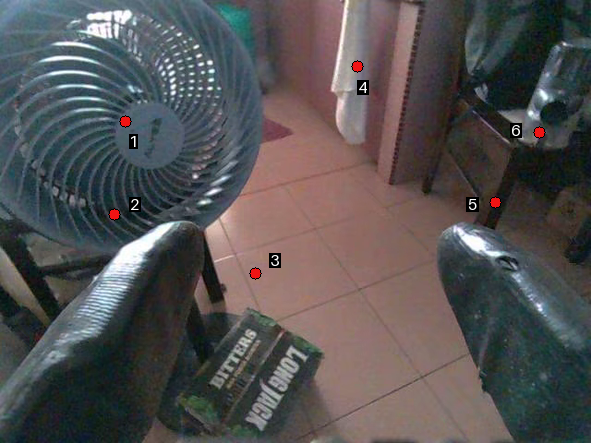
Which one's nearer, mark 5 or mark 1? mark 1
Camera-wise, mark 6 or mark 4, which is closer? mark 6
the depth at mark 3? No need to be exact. 1.05 m
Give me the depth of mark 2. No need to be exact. 0.35 m
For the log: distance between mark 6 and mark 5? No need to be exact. 0.18 m
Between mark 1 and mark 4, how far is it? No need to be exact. 1.08 m
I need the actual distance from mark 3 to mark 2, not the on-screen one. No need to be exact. 0.71 m
